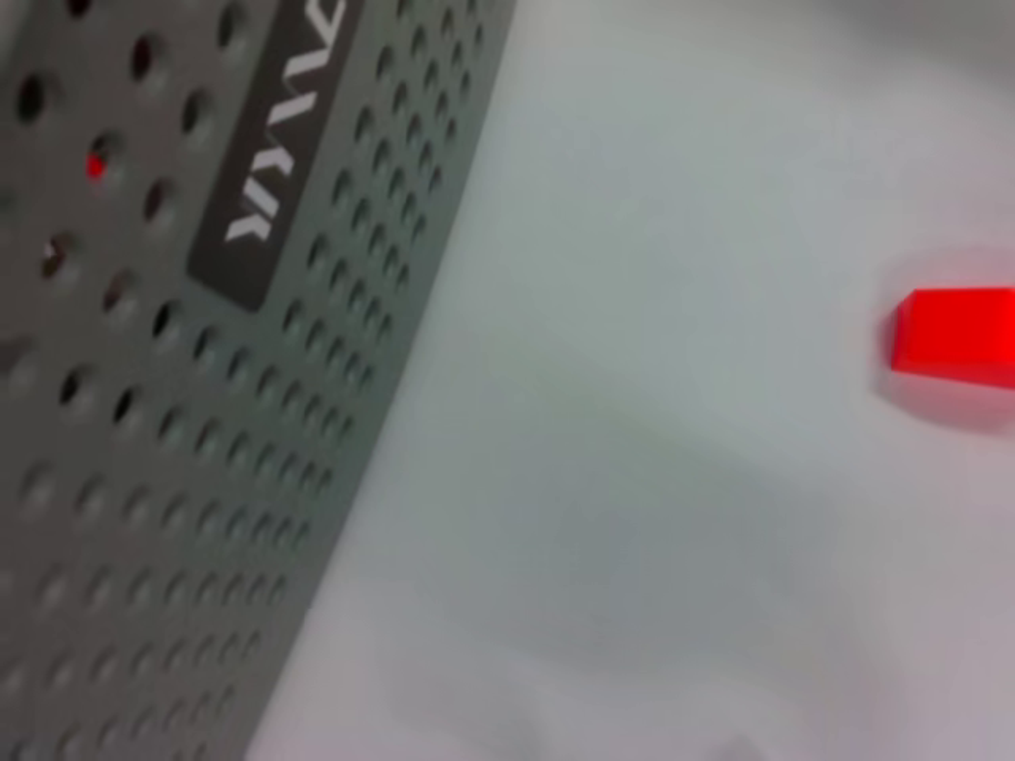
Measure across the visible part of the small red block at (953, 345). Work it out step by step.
True size: about 1.8 cm
Endpoints: (953, 290), (953, 379)
Size in the image = 379 - 290 = 89 px
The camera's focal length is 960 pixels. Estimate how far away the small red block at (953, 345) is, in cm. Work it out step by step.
Depth = focal length * true size / size in the image = 960 * 1.8 / 89 = 19.4 cm
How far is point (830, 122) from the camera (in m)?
0.22
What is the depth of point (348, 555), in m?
0.21
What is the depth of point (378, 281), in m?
0.17
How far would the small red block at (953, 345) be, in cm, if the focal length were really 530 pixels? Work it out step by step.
Depth = focal length * true size / size in the image = 530 * 1.8 / 89 = 10.7 cm
